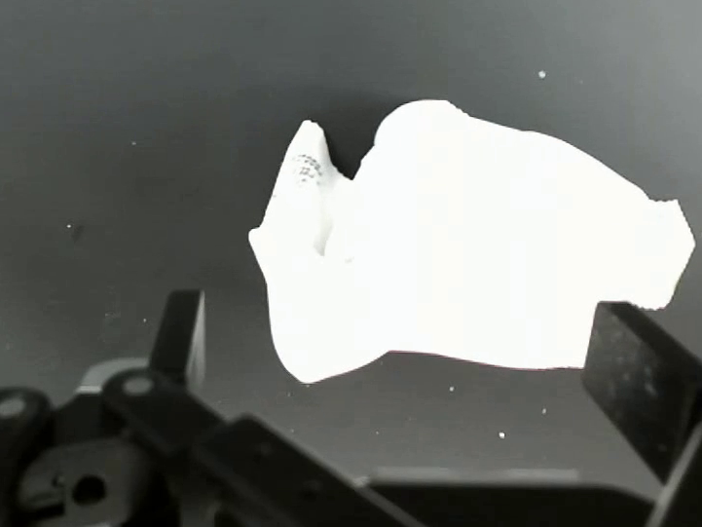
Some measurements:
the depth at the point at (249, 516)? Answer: I'd say 8.4 cm.
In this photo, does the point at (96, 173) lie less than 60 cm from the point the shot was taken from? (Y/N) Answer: Y
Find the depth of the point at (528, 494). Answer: The depth is 9.9 cm.
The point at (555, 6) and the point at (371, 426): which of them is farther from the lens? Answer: The point at (371, 426) is the farther one.
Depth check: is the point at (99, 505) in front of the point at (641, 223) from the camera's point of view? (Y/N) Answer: Y
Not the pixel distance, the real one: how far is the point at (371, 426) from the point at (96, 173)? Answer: Approximately 18.4 cm.
